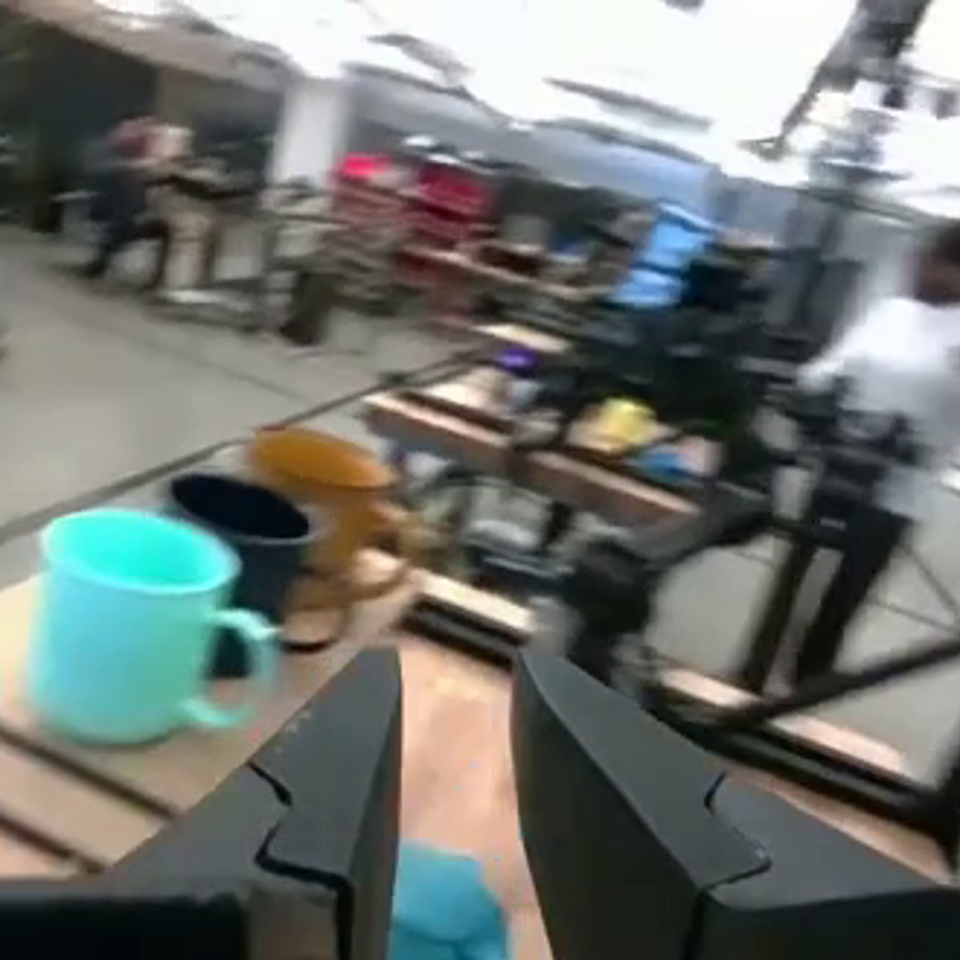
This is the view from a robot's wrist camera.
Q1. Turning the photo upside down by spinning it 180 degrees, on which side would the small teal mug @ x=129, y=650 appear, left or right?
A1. Right

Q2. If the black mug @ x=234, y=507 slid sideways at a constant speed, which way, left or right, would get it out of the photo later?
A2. Right

